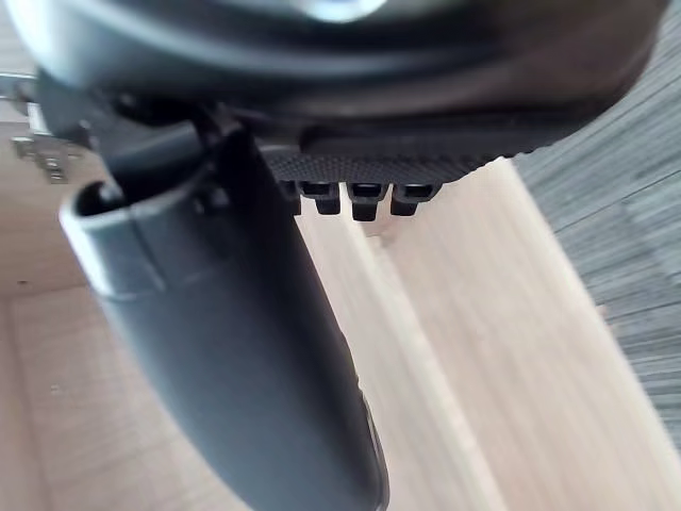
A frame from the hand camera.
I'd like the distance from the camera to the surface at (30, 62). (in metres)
0.20 metres
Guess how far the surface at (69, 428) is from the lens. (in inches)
14 inches
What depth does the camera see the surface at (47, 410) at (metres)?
0.34 metres
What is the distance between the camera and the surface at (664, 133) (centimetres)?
48 centimetres
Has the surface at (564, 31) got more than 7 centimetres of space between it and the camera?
no
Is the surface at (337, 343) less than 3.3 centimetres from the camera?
no
